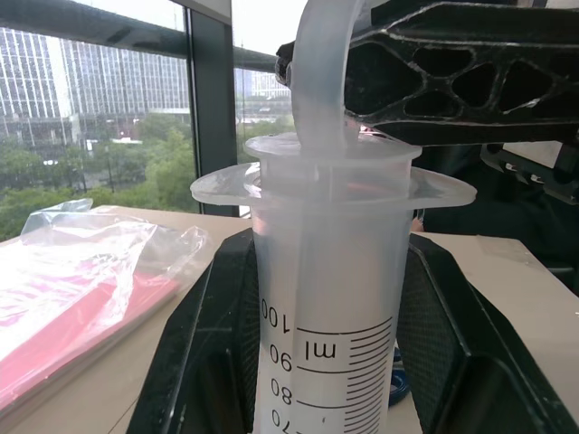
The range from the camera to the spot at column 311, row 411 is 0.084 m.
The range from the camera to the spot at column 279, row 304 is 0.079 m.
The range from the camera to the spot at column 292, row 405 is 0.085 m.
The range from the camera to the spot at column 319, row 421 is 0.084 m.
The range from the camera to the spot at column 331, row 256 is 0.072 m.
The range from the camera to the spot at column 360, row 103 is 0.064 m.
